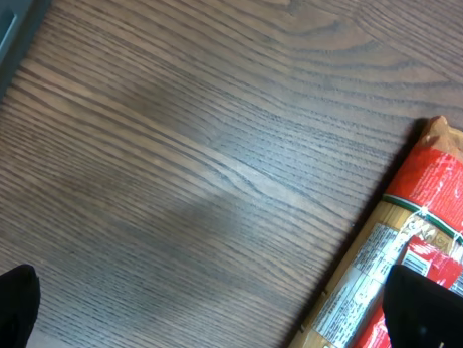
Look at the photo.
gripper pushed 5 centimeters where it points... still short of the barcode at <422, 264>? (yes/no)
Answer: yes
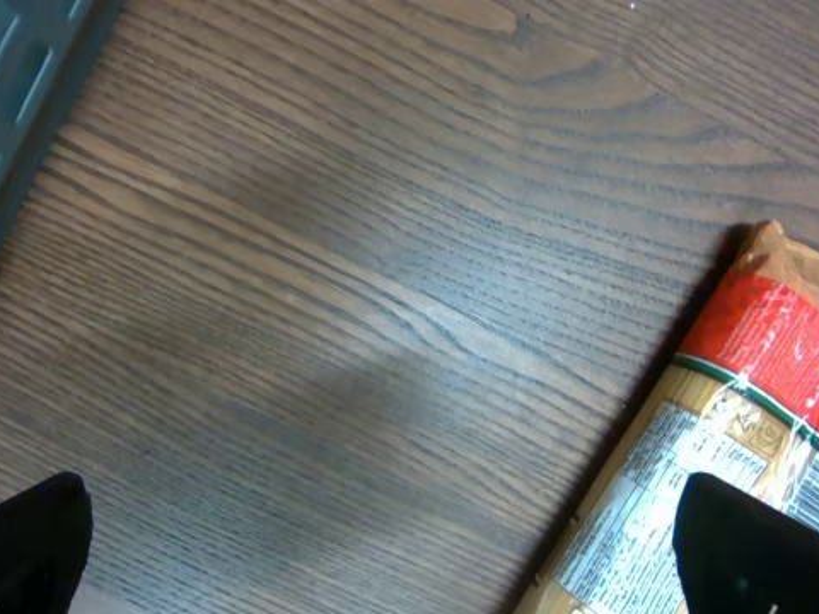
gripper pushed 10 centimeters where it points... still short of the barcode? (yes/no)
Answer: no
